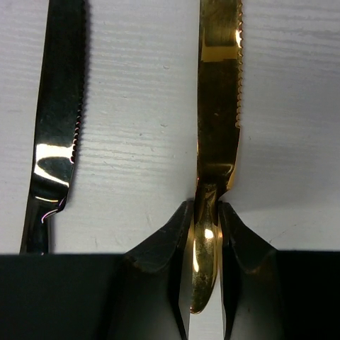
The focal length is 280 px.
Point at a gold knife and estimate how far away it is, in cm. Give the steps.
Location: (219, 107)
Edges: (197, 156), (236, 157)
Apparent span = √((236 - 197)² + (157 - 156)²) = 39 px
Actual span ≈ 1.8 cm
Distance = focal length · actual span / apparent span = 280 · 1.8 / 39 = 12.9 cm
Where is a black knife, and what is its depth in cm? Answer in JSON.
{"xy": [53, 128], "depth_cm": 12.6}
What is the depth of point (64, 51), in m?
0.11
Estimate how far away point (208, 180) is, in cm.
13.6
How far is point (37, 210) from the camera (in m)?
0.15
